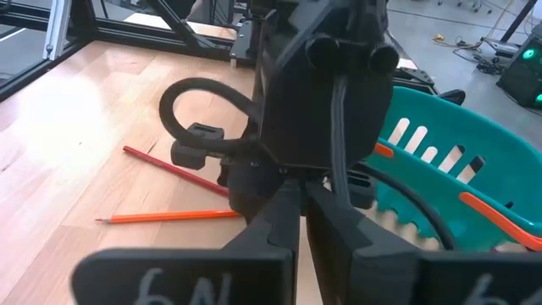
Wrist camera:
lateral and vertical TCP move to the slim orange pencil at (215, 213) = 7.2 centimeters left, 11.3 centimeters down
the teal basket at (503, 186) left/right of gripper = Right
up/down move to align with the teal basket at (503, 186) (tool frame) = 10.6 centimeters down
